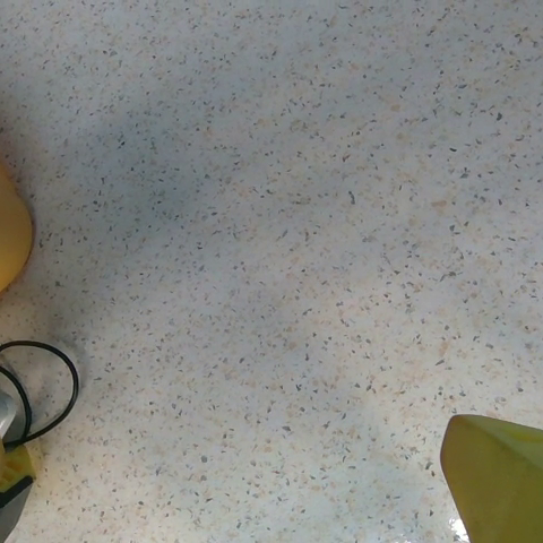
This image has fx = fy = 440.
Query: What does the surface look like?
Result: It is a pale, glossy surface speckled with small grey and tan flecks.
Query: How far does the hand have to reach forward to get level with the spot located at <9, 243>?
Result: 178 millimetres.
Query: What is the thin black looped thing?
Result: A cable or cord
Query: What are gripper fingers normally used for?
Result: They are used to grasp and hold objects.
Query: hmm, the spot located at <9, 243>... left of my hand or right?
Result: Left.
